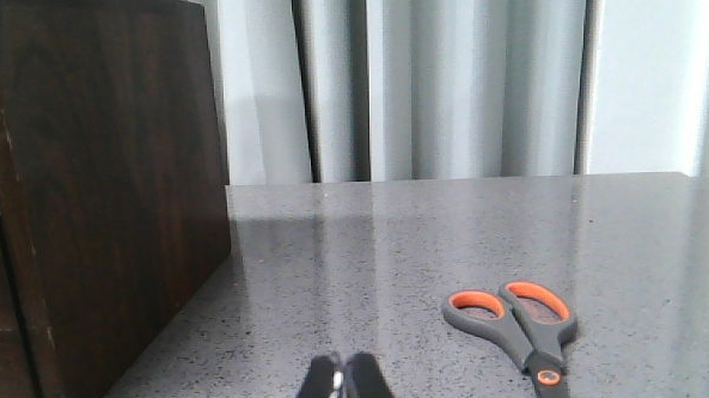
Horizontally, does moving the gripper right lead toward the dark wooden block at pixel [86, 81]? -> Nope.
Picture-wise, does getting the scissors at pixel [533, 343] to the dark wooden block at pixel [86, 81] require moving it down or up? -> Up.
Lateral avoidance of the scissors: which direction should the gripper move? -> Left.
